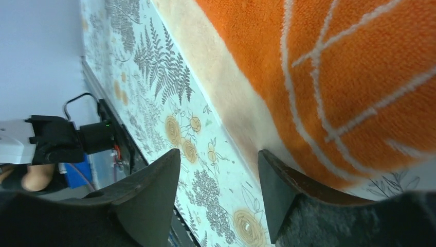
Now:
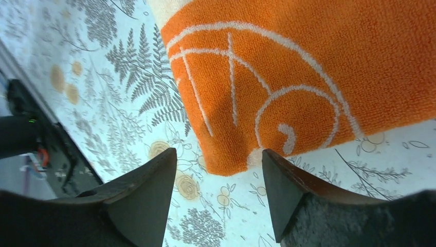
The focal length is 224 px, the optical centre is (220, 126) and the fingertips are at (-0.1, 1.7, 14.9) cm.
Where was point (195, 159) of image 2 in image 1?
[189, 123]
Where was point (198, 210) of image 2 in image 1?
[199, 171]
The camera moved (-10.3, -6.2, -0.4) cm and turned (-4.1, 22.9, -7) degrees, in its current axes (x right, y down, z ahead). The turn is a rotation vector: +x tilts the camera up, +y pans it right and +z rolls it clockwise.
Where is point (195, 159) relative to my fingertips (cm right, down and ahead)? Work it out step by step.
In image 1: (189, 123)
Lens distortion: small
With the camera's turn undone = (189, 123) rotated by (4.1, -22.9, 7) degrees = (88, 95)
Disparity in x = 88 - 195 = -107 px
Pixels from centre = 88 - 220 = -132 px
Depth = (focal length * move right - pixels from centre * move ahead) / disparity = (224 * (-10.3) - (-132) * (-0.4)) / (-107) = (-2307.2 - 52.8) / (-107) = -2360 / (-107) = 22.1 cm
Right of the camera = (x - centre x) * depth / focal length = (195 - 220) * 22.1 / 224 = -2.5 cm
Down from the camera = (y - centre y) * depth / focal length = (159 - 126) * 22.1 / 224 = 3.3 cm
Offset = (right, down, depth) - fingertips = (-2.5, 3.3, 22.1) - (-0.1, 1.7, 14.9) = (-2.4, 1.6, 7.2) cm
Between the fingers? no
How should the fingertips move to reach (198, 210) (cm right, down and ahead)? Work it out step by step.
In image 1: (199, 171)
Lens distortion: small
With the camera's turn undone = (199, 171) rotated by (4.1, -22.9, 7) degrees = (95, 150)
Disparity in x = 95 - 198 = -103 px
Pixels from centre = 95 - 220 = -125 px
Depth = (focal length * move right - pixels from centre * move ahead) / disparity = (224 * (-10.3) - (-125) * (-0.4)) / (-103) = (-2307.2 - 50) / (-103) = -2357.2 / (-103) = 22.9 cm
Right of the camera = (x - centre x) * depth / focal length = (198 - 220) * 22.9 / 224 = -2.2 cm
Down from the camera = (y - centre y) * depth / focal length = (210 - 126) * 22.9 / 224 = 8.6 cm
Offset = (right, down, depth) - fingertips = (-2.2, 8.6, 22.9) - (-0.1, 1.7, 14.9) = (-2.1, 6.9, 8.0) cm
Between the fingers? no
